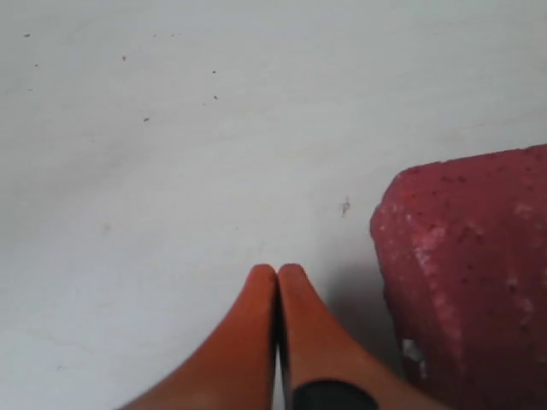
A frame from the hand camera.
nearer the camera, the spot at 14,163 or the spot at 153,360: The spot at 153,360.
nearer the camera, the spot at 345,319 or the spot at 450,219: The spot at 450,219.
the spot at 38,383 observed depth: 145 mm.
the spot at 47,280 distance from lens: 159 mm.
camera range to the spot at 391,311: 144 mm.
